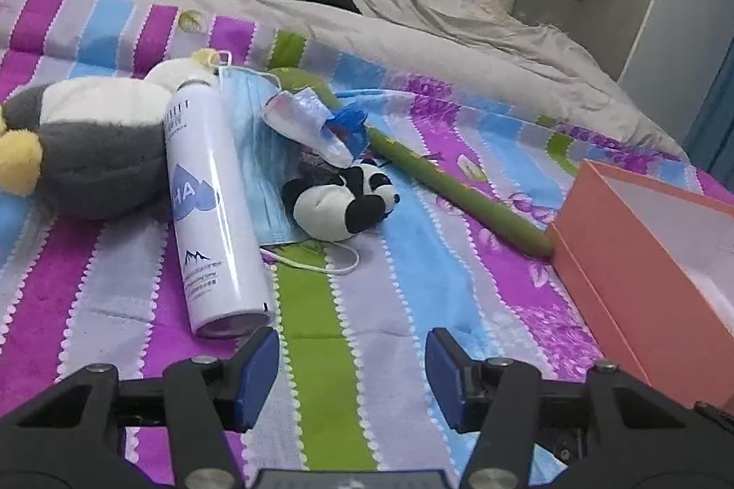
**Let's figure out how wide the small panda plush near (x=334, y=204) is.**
Roughly 103 millimetres.

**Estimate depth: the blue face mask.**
Roughly 468 millimetres.

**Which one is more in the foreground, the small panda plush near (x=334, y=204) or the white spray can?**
The white spray can.

